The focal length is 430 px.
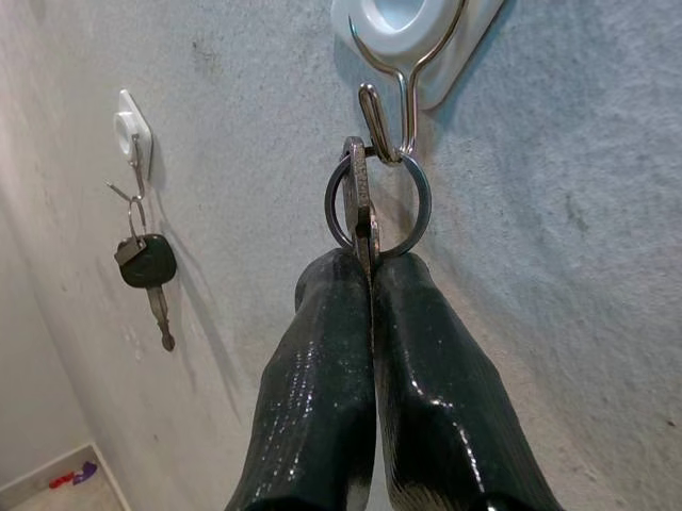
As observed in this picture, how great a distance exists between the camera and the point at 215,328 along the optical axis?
26.0 centimetres

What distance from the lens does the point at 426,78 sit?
0.10 m

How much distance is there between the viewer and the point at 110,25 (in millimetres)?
244

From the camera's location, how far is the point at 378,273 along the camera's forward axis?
0.10 meters

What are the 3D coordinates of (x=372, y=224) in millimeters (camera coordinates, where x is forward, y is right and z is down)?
(107, 8, -6)

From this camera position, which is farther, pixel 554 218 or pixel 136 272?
pixel 136 272

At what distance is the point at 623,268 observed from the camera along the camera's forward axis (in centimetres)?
8.1

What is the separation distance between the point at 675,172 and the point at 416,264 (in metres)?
0.05

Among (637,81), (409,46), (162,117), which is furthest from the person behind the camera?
(162,117)

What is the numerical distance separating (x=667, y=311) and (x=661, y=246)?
0.01 meters

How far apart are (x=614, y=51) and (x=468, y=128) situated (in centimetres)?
3.1

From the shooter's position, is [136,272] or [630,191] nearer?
[630,191]

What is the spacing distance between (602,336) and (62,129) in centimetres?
47.1

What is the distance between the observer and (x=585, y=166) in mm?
81

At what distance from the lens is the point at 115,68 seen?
0.26 meters

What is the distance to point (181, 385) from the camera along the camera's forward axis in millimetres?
354

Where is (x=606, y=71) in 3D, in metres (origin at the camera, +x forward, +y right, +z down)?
(0.074, 0.047, -0.031)
